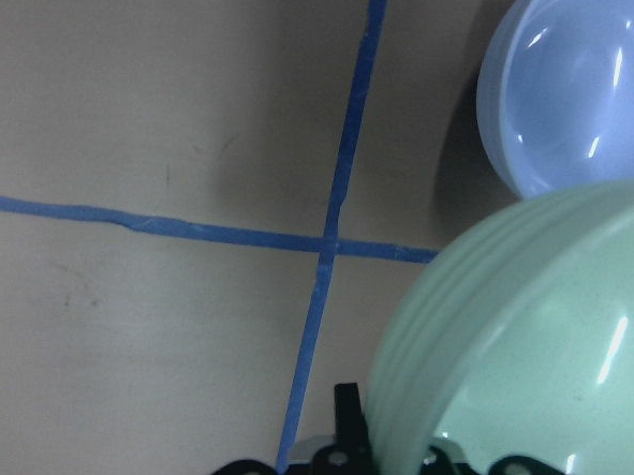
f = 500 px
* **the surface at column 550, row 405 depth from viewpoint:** 0.183 metres
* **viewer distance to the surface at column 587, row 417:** 0.184 metres
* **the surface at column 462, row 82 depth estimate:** 0.304 metres
